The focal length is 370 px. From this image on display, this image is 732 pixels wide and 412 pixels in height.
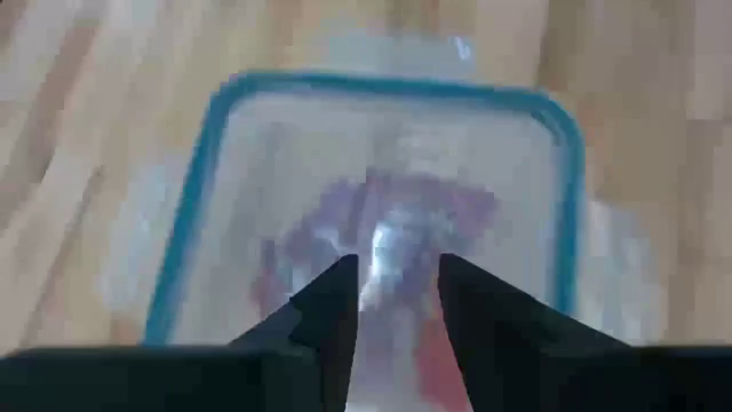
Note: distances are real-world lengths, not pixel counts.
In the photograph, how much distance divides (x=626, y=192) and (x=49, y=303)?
407 mm

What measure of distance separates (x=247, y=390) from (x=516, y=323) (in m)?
0.049

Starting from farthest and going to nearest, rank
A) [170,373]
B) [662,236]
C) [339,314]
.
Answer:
[662,236] → [339,314] → [170,373]

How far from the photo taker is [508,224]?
0.759ft

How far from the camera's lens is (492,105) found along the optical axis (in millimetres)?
260

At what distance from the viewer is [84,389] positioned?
35 millimetres

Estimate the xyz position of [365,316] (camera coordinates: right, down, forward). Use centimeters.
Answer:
(-0.2, 6.6, 22.8)

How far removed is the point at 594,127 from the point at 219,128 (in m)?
0.275

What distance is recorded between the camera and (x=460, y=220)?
238 mm

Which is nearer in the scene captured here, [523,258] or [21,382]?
[21,382]

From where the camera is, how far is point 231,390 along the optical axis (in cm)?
3.5

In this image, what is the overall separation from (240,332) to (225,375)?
0.743ft

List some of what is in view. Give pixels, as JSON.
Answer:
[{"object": "lid", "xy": [389, 218]}]

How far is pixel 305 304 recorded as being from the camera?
72 mm

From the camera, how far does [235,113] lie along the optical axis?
300mm

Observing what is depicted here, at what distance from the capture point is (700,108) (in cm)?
23.1

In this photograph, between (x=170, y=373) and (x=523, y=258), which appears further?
(x=523, y=258)

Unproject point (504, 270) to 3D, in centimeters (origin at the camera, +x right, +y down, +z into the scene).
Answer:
(8.2, 3.7, 22.2)
